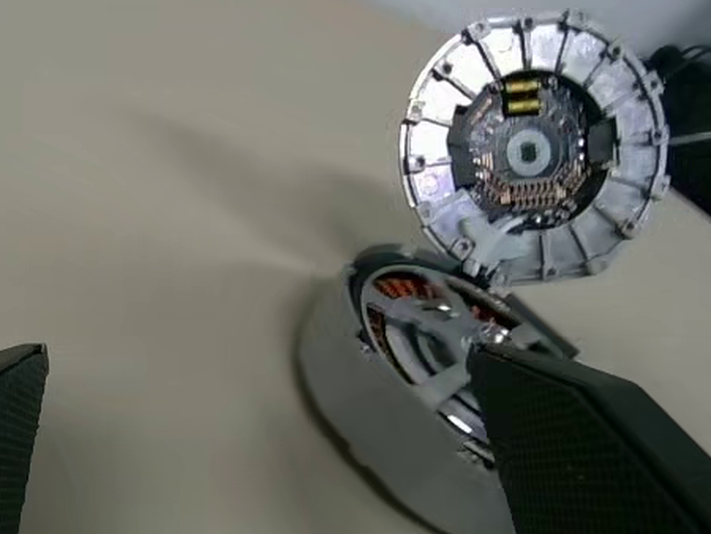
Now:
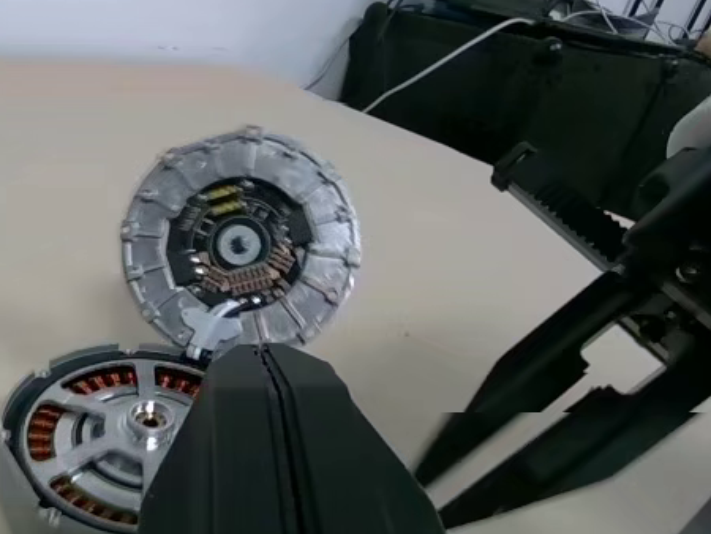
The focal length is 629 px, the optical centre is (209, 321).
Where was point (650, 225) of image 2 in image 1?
out of view
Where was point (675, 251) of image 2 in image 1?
out of view
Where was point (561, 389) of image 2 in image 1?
out of view
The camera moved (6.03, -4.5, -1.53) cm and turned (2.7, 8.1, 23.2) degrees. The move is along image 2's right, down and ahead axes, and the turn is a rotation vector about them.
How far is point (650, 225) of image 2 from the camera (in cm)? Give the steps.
Match in image 1: out of view, so can't triangulate
Depth by eye ≈ 15.4 cm
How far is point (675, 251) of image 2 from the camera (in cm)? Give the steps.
Match in image 1: out of view, so can't triangulate
Depth by eye ≈ 15.0 cm
